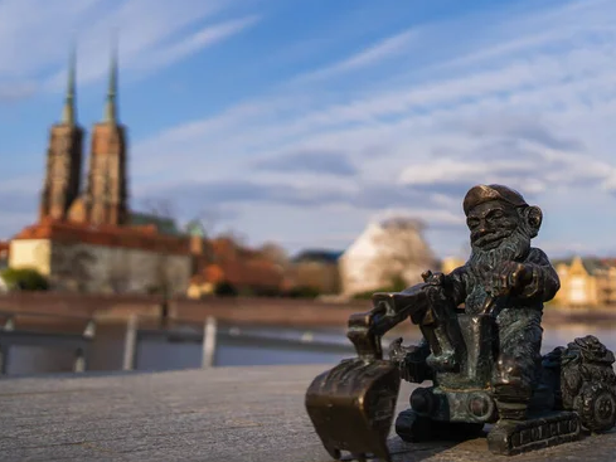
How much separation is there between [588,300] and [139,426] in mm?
29959

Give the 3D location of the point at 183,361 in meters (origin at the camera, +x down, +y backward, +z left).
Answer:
(3.62, -22.84, 3.44)

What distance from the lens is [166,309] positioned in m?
66.9

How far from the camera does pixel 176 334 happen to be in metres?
12.6

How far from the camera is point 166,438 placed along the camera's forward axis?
378 cm

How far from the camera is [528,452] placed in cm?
330

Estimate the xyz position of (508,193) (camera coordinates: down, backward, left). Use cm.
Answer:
(-17, -368, -90)

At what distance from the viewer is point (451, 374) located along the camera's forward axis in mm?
3390

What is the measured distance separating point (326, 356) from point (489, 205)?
18160 millimetres

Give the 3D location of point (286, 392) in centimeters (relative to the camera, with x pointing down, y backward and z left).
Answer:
(127, -647, 17)

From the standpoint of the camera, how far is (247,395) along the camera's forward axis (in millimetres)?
6063

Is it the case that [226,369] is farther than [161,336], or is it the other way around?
[161,336]

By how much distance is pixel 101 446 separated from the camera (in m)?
3.55

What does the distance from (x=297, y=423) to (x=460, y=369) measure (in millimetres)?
1296

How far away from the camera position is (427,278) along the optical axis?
3.36 meters

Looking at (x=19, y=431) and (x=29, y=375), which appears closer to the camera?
(x=19, y=431)

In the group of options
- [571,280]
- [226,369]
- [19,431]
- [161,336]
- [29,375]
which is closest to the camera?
[19,431]

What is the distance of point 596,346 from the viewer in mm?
3818

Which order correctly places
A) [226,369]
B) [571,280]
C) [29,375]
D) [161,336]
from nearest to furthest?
[29,375] → [226,369] → [161,336] → [571,280]

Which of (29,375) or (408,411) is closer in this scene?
(408,411)

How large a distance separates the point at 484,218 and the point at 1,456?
2233mm

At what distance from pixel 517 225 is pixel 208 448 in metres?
1.66

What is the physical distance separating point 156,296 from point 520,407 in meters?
67.3
